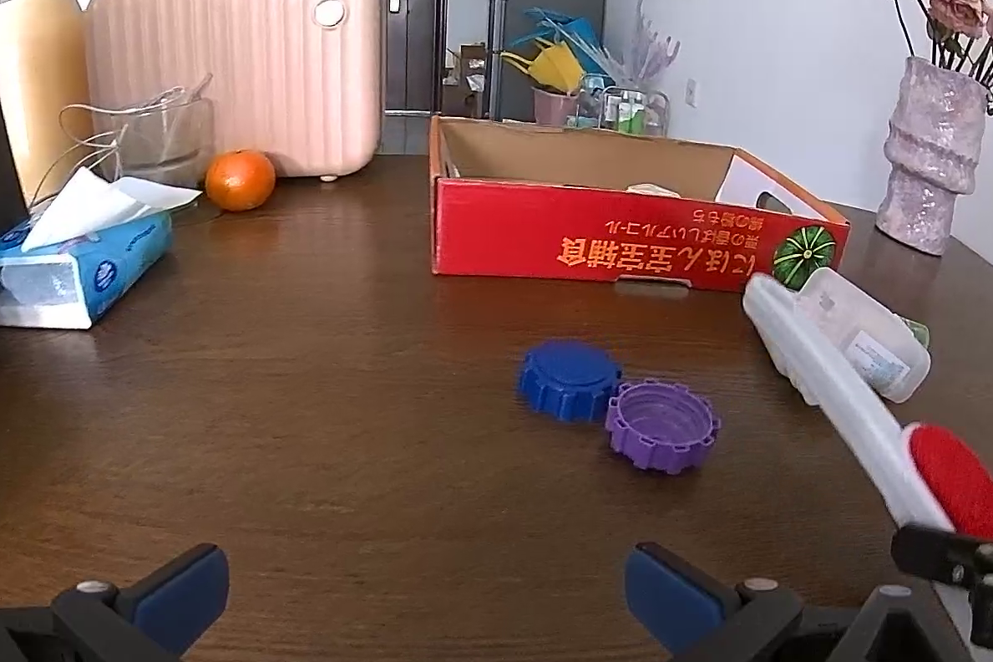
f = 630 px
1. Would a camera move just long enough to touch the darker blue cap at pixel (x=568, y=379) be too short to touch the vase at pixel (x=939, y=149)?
yes
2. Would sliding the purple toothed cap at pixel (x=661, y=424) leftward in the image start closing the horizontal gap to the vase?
no
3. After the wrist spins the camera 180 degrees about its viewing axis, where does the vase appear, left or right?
left
